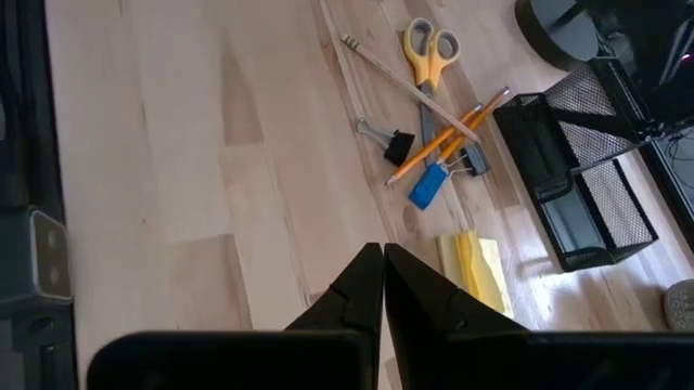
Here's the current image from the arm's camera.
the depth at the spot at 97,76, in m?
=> Around 0.249 m
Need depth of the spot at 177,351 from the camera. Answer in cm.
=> Around 3.5 cm
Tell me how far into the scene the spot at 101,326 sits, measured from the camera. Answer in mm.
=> Around 202 mm
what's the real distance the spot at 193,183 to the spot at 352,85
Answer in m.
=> Around 0.179 m
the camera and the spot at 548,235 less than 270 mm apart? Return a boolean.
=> False
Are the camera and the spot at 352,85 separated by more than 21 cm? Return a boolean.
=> True
